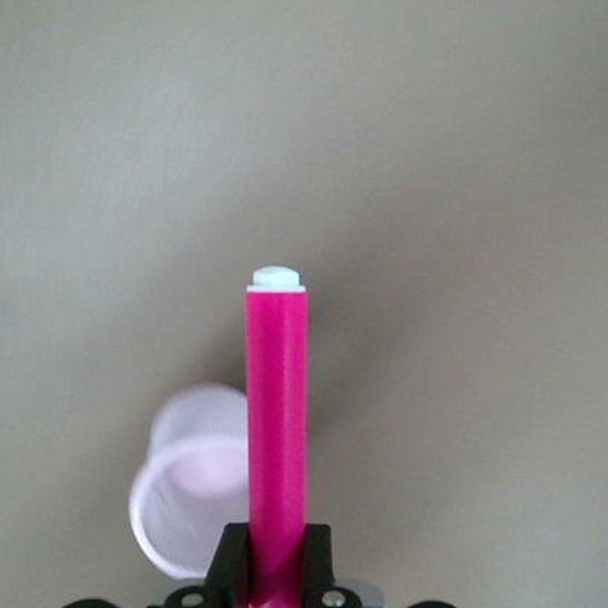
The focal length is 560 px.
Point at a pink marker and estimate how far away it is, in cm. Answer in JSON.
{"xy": [275, 296], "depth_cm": 12.6}
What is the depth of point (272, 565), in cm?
14.4
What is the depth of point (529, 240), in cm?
40.9
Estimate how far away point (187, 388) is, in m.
0.380
